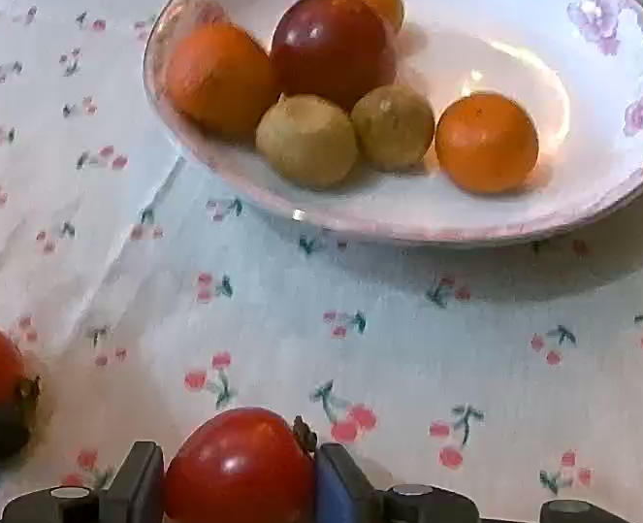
1. Pixel column 341, row 8: more than 4.9 inches from the lens or not?
Options: Yes | No
Yes
2. distance from pixel column 347, row 377 to pixel column 285, row 477?
Options: 1.0 inches | 0.5 inches | 0.2 inches | 2.2 inches
2.2 inches
3. What's the depth of pixel column 17, row 374 in this frame?
Options: 3.2 inches | 1.4 inches | 0.7 inches | 6.9 inches
6.9 inches
4. Estimate, in the real 3D scene, the distance from pixel column 341, row 8 to pixel column 549, row 466.
Options: 3.8 inches | 5.9 inches | 2.5 inches | 1.6 inches
5.9 inches
